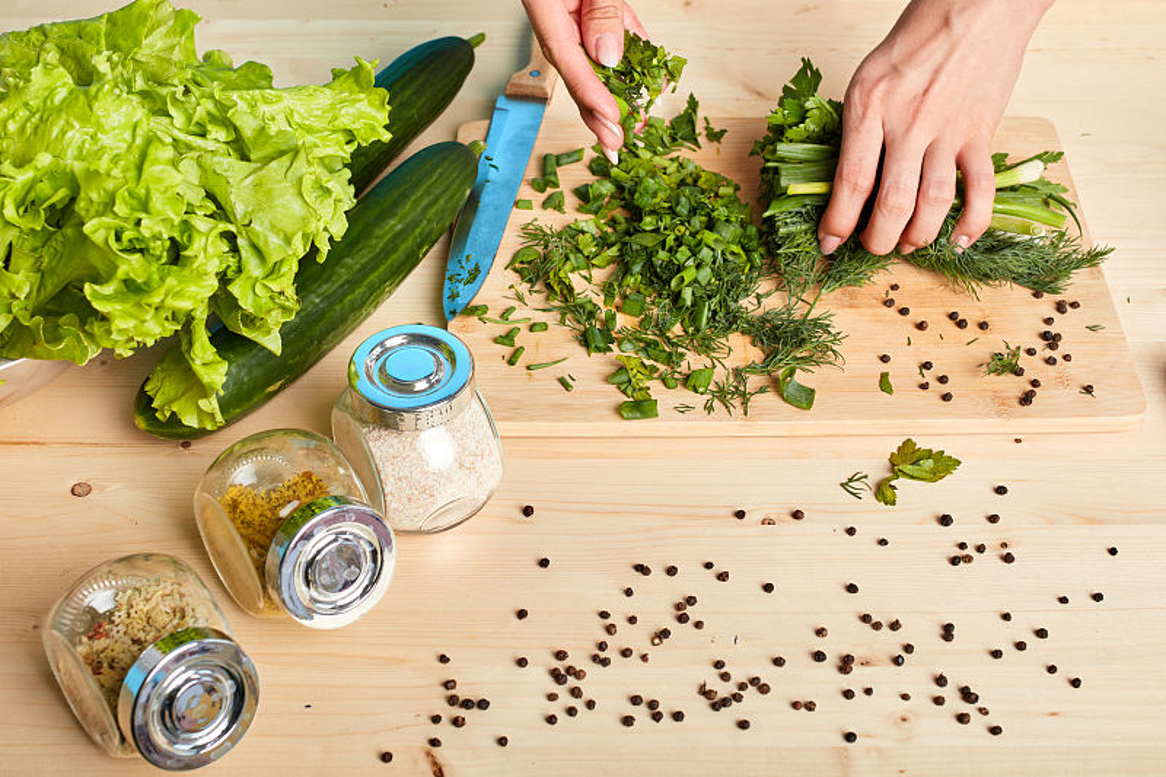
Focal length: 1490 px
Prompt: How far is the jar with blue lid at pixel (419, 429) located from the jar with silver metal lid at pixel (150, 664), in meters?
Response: 0.135 m

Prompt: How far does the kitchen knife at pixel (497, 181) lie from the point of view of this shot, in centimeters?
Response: 74.0 cm

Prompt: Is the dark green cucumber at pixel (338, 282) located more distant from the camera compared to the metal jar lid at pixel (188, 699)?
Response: Yes

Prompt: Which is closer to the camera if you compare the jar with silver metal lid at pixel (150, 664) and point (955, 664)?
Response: The jar with silver metal lid at pixel (150, 664)

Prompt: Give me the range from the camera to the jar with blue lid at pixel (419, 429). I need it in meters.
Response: 0.582 m

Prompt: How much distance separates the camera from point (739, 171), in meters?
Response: 0.767 m

